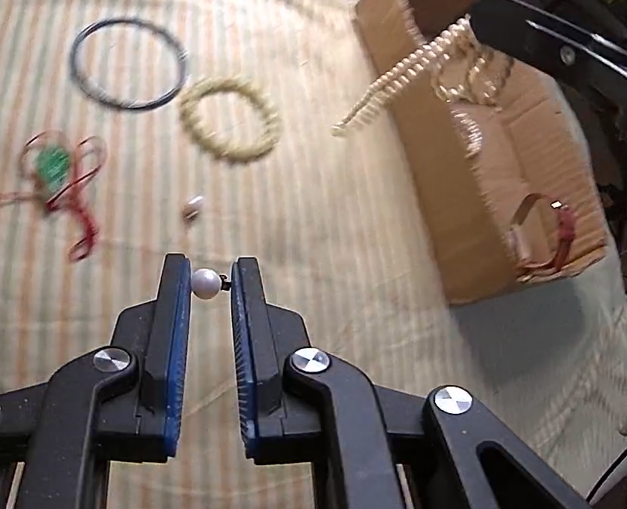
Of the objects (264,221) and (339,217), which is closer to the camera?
(264,221)

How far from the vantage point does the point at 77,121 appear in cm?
21.5

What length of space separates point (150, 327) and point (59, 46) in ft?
0.713

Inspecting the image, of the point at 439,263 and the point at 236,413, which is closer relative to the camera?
the point at 236,413

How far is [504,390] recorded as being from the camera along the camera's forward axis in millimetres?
317

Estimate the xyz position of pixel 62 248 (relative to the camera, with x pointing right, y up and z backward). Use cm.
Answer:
(-11.5, -0.1, -19.5)

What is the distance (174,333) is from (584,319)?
435 mm

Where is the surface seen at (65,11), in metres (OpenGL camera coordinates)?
(-0.148, 0.145, -0.225)

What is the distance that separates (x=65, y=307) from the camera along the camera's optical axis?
0.189 m

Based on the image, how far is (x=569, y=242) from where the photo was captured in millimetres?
316

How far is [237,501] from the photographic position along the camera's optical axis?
0.205 metres

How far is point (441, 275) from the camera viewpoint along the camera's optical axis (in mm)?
312

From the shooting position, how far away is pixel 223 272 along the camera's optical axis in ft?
0.770

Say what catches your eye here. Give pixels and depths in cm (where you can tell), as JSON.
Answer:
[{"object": "necklace", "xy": [387, 84]}, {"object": "red-cord green pendant", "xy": [55, 167]}, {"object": "pale bead bracelet", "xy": [229, 121]}, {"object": "red watch", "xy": [542, 231], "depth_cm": 39.3}, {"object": "small pearl earring", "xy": [204, 282], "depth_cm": 13.2}, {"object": "cardboard box", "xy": [493, 220], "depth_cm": 26.3}]

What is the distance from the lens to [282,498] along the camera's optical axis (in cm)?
21.6

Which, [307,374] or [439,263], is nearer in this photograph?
[307,374]

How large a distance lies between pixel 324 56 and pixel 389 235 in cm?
14.1
